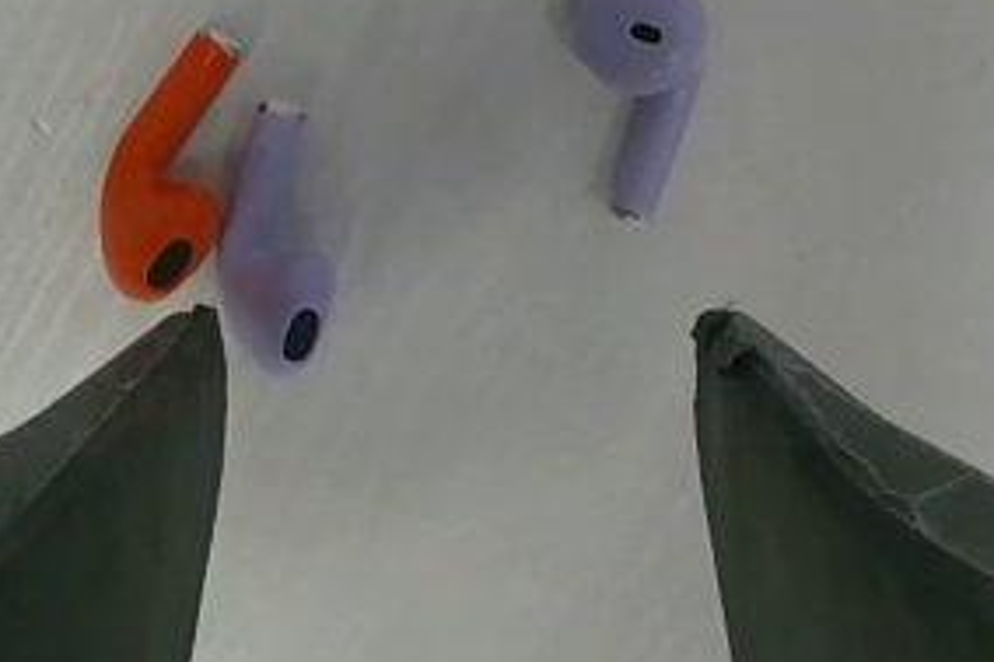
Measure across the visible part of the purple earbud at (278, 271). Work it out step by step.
Real span ≈ 3.2 cm
Edges: (278, 103), (278, 373)
Span in the image = 373 − 103 = 270 px
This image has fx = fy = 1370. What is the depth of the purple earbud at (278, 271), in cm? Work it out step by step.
Distance = focal length × real span / span in the image = 1370 × 3.2 / 270 = 16.2 cm
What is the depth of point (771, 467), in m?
0.112
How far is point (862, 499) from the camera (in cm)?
9.2
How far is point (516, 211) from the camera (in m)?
0.177
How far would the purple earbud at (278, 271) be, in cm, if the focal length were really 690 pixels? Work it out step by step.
Distance = focal length × real span / span in the image = 690 × 3.2 / 270 = 8.2 cm
